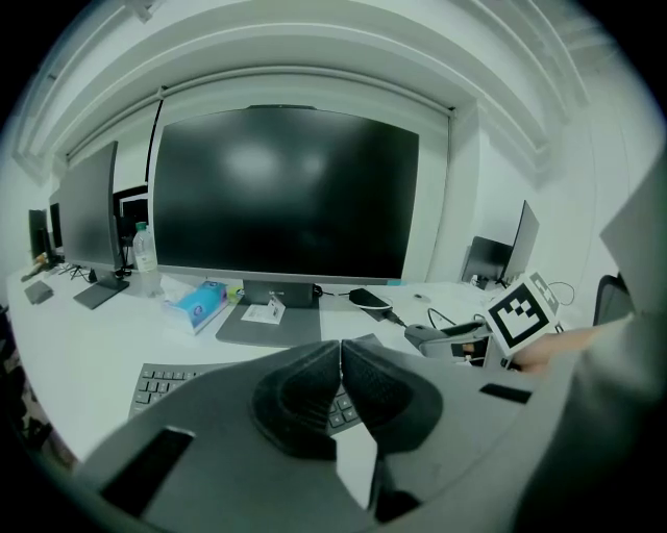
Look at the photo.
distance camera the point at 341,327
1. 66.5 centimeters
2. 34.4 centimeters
2
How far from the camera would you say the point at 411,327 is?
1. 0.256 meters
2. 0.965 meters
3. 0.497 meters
1
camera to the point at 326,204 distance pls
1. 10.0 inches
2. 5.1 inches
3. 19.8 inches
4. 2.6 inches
1
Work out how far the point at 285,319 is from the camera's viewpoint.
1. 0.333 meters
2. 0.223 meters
1
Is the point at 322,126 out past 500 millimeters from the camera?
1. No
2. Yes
1
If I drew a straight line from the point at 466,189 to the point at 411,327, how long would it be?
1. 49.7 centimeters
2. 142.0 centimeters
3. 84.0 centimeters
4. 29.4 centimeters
3
